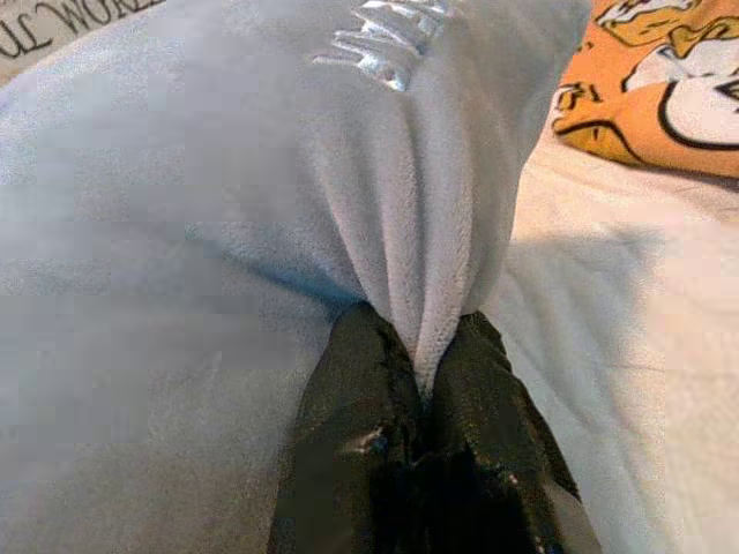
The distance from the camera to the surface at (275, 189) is 3.8 in.
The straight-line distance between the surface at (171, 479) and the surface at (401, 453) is 1.4 in.
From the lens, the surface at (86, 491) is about 2.6 in away.
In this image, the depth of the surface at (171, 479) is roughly 2.7 in.
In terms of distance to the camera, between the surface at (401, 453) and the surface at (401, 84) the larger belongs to the surface at (401, 84).
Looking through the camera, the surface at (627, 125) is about 15.4 in away.
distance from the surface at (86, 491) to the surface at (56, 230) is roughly 2.0 in
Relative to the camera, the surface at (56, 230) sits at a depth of 3.5 in.
